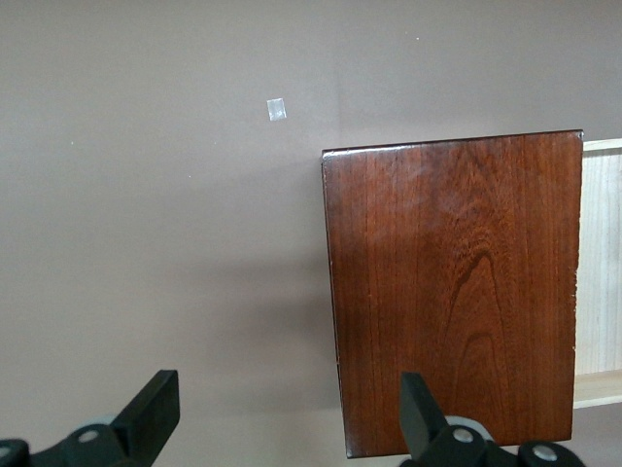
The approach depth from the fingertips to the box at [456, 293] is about 0.225 m.
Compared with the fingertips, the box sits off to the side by 0.157 m to the right.
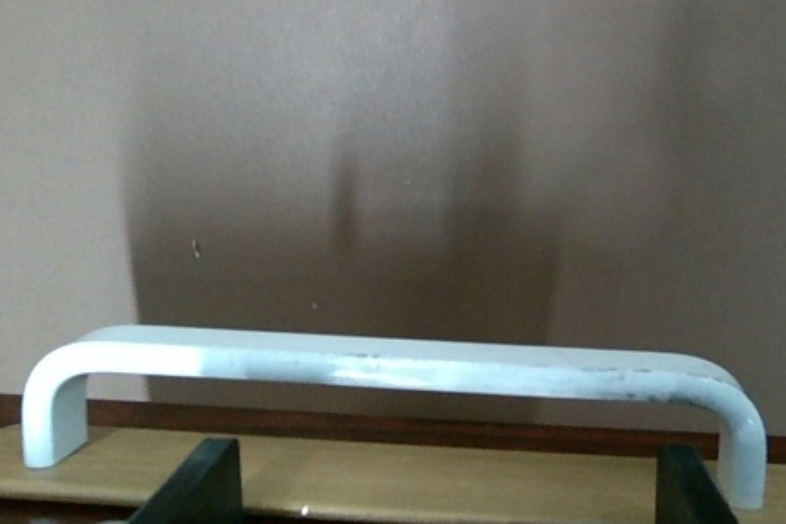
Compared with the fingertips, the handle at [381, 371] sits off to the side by 0.015 m to the left.
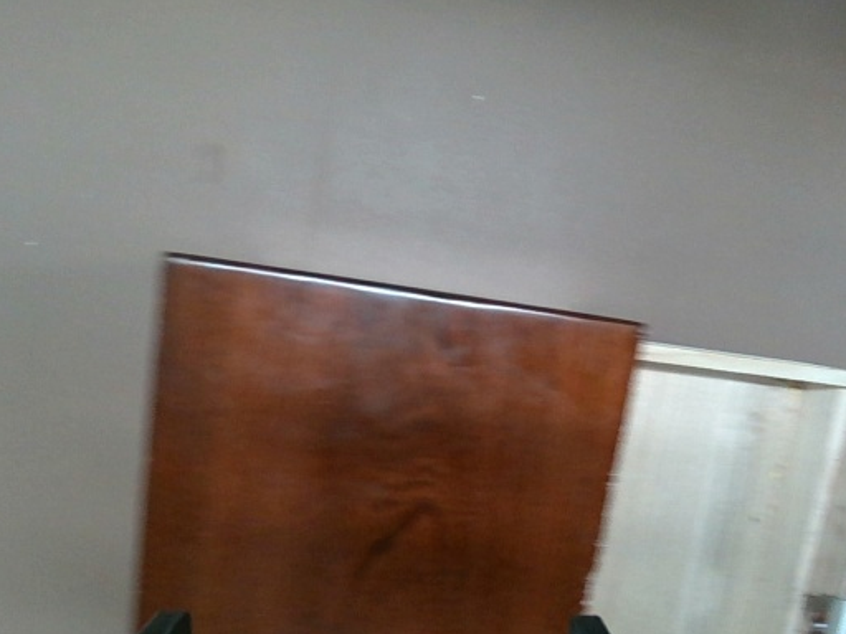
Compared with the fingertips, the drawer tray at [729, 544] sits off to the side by 0.230 m to the right.
